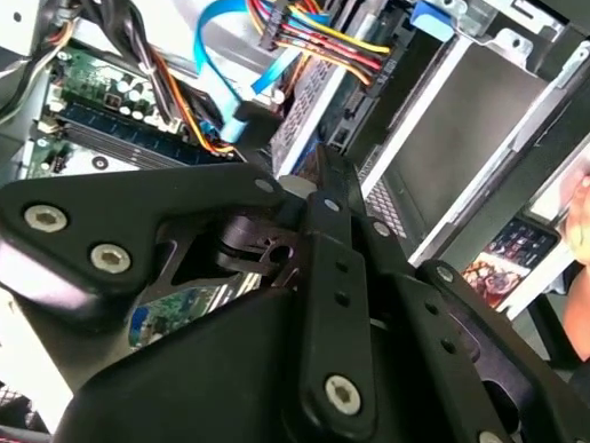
camera depth of the spot at pixel (273, 266): 0.115 m.
camera depth of the spot at pixel (435, 150): 0.292 m.
camera depth of the spot at pixel (50, 4): 0.228 m.
camera depth of the spot at pixel (588, 192): 0.408 m.
camera depth of the spot at pixel (137, 355): 0.065 m.
camera depth of the spot at pixel (579, 5): 0.161 m.
distance from camera to the spot at pixel (395, 56): 0.178 m.
the spot at pixel (273, 266) distance from the spot at pixel (579, 5): 0.149 m.
